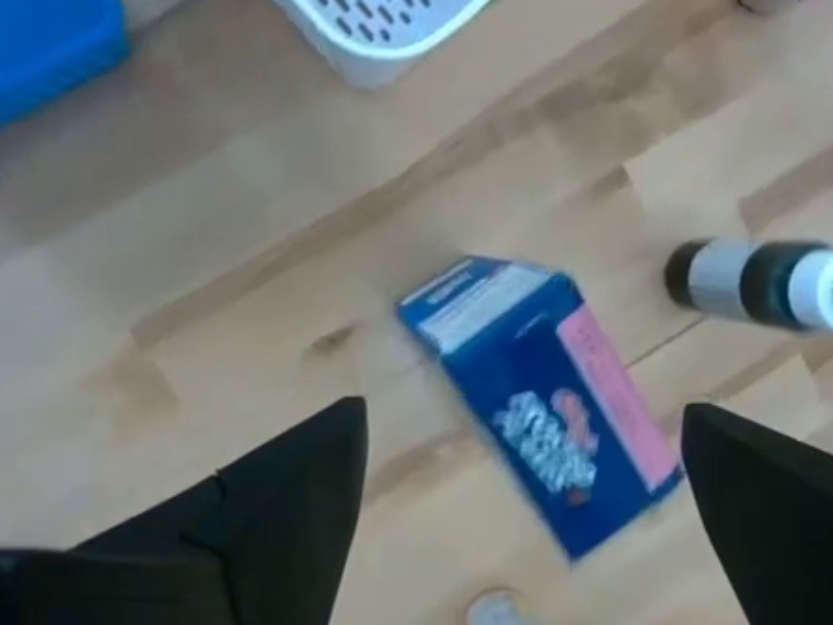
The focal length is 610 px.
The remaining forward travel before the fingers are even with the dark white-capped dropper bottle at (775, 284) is 113 mm.
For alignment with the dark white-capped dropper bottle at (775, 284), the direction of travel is right.
